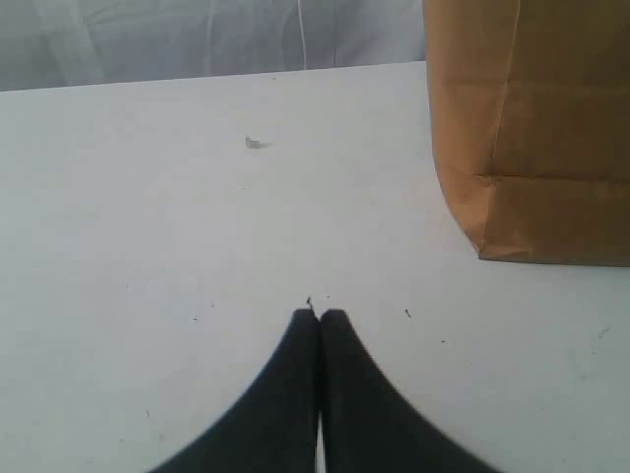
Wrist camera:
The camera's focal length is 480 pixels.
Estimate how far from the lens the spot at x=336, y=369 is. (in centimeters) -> Approximately 9.0 cm.
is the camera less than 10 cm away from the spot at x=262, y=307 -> No.
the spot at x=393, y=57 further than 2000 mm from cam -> No.
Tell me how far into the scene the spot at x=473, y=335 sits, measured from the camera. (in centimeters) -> The spot at x=473, y=335 sits about 32.0 cm away.
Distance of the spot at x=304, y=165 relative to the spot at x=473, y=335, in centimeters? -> Estimated: 25.7 cm.
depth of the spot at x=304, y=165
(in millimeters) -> Its depth is about 509 mm.
